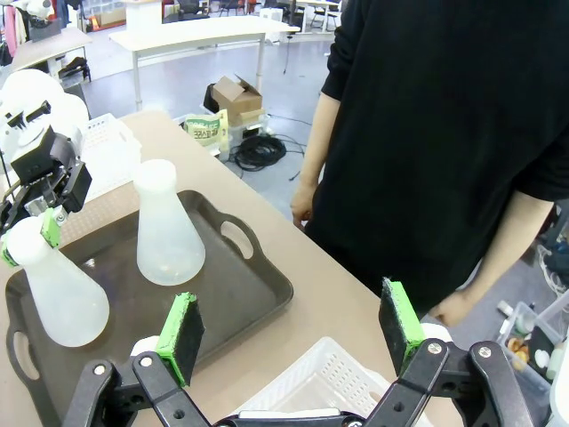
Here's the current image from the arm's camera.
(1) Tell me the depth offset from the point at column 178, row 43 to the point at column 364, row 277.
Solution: -35.5 in
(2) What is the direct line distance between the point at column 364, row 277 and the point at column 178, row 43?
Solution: 60.9 in
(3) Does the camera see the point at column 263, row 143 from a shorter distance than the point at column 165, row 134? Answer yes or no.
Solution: no
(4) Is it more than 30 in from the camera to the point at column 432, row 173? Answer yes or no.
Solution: no
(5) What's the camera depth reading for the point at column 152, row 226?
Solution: 14.9 in
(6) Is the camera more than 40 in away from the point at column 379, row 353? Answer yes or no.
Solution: no
